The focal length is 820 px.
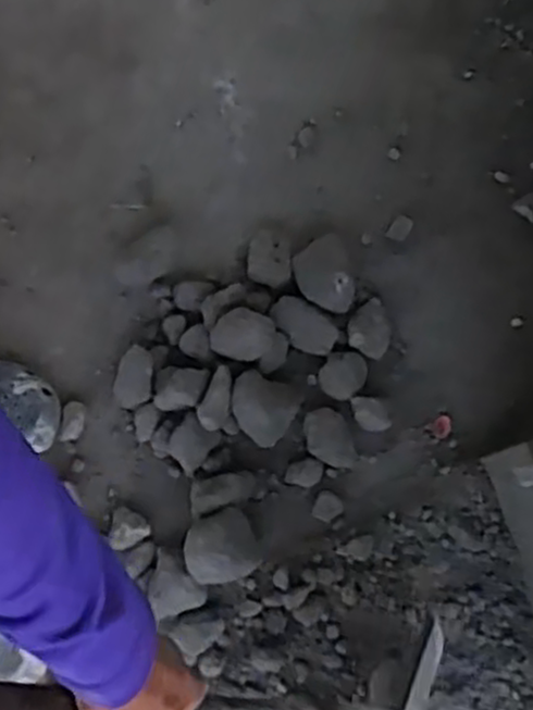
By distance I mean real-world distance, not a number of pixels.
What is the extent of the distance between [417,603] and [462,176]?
0.64m

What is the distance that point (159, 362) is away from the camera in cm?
117.0

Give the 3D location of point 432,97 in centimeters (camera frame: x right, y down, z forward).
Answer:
(27.0, -42.3, 133.4)

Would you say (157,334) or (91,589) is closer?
(91,589)

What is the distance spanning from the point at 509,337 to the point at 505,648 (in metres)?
0.43

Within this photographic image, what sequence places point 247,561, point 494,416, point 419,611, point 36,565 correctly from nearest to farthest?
point 36,565 < point 247,561 < point 419,611 < point 494,416

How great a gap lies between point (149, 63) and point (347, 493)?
72.9 cm

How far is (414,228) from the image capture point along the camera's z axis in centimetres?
125.4

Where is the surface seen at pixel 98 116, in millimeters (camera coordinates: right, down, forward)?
(-263, -374, 1252)

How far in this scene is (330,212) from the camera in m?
1.23

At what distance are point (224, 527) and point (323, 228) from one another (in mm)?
464

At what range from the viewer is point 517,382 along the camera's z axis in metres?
1.23

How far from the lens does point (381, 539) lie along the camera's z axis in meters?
1.14

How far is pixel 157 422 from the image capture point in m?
1.13

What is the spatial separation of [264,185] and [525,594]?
0.67 m

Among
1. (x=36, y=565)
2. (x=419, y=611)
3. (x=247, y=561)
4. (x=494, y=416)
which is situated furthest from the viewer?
(x=494, y=416)

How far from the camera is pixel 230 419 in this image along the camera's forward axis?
3.751ft

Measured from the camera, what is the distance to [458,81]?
4.434ft

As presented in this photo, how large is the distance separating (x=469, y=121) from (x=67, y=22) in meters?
0.67

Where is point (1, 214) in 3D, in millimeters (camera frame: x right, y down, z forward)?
(-404, -215, 1219)

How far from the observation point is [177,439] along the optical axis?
44.15 inches

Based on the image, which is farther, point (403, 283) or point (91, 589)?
point (403, 283)
